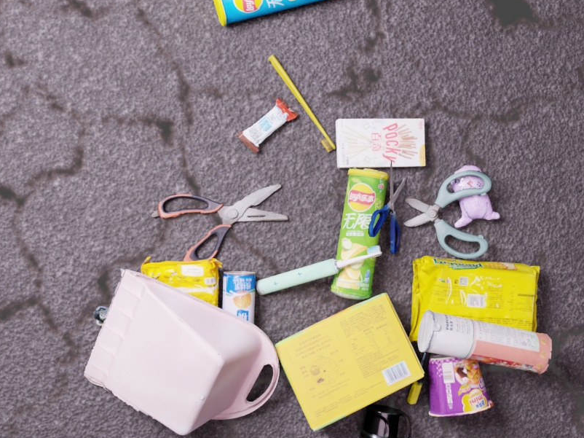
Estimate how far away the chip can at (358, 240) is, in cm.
114.3
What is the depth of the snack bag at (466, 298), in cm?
118.9
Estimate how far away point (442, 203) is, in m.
1.17
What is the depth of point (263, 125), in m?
1.12
